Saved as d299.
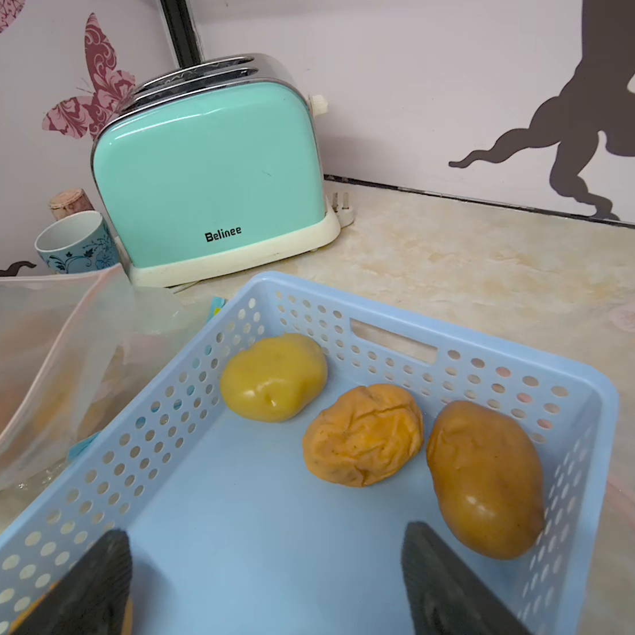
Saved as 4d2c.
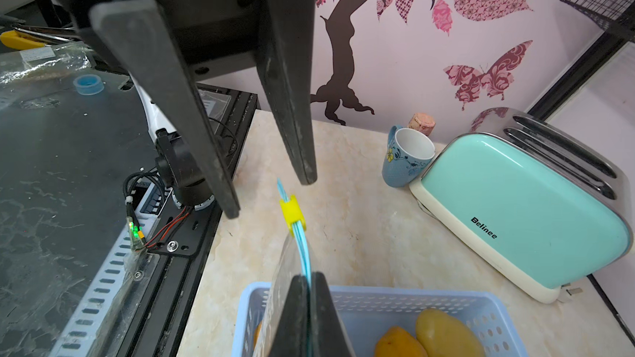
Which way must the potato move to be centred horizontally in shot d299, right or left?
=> Left
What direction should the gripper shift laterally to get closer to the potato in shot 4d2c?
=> Right
